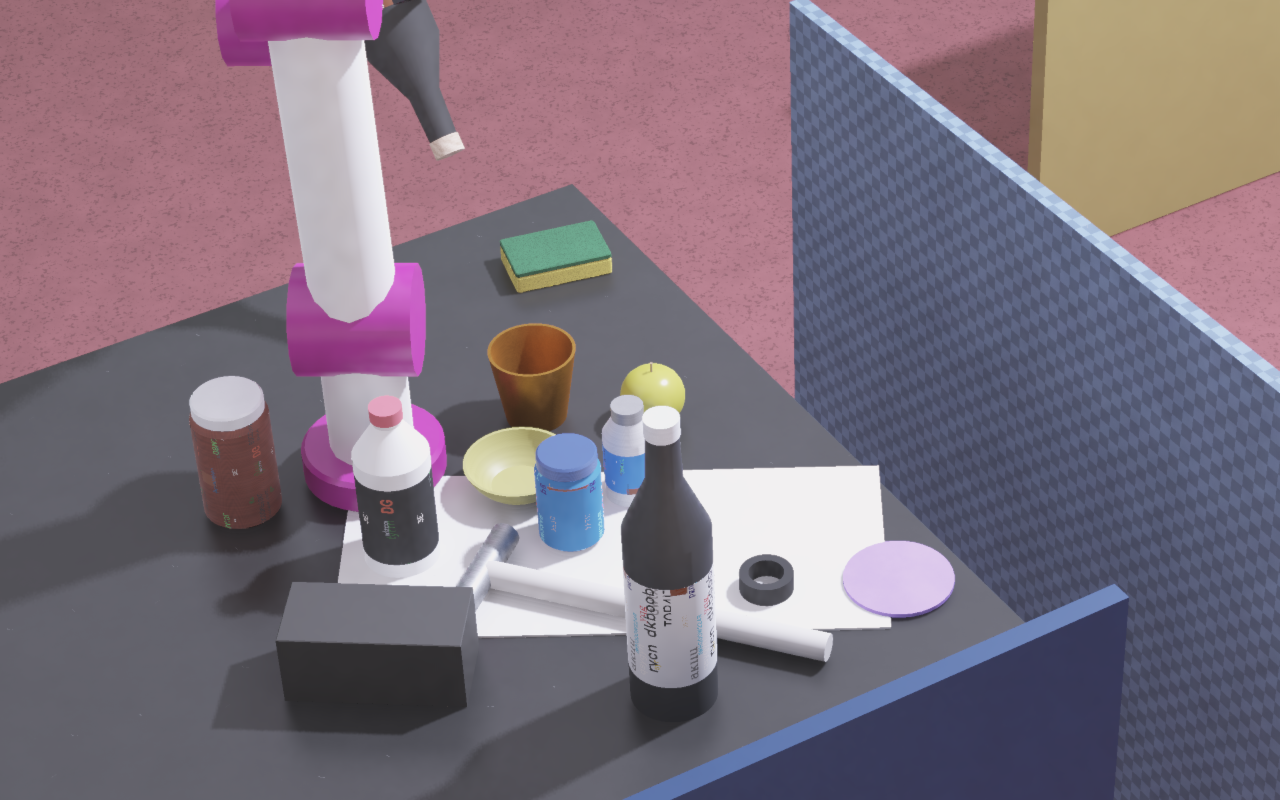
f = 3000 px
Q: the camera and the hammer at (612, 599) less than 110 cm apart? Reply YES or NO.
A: NO.
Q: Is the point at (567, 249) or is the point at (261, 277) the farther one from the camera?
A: The point at (261, 277).
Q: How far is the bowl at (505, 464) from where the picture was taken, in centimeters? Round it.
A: 283 cm.
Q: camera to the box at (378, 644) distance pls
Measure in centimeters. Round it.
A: 255 cm.
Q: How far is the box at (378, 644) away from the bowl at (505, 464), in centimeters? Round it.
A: 33 cm.
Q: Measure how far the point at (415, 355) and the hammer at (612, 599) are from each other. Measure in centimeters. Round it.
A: 29 cm.
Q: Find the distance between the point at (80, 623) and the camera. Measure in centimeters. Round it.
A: 269 cm.
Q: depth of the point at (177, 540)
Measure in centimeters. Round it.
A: 278 cm.
